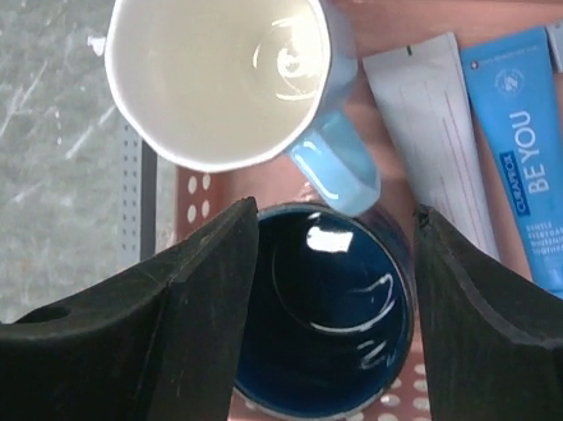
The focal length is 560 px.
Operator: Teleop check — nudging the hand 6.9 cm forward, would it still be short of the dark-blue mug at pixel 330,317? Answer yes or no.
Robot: No
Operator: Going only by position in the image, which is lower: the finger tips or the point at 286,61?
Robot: The finger tips
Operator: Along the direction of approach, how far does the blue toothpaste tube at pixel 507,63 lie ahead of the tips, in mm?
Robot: About 128 mm
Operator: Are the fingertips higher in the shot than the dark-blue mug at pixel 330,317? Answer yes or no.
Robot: Yes
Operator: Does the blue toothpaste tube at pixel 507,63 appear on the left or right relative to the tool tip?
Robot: Right
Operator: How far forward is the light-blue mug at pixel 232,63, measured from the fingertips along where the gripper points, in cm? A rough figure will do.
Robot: About 8 cm
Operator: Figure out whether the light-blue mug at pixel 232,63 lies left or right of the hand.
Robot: Left
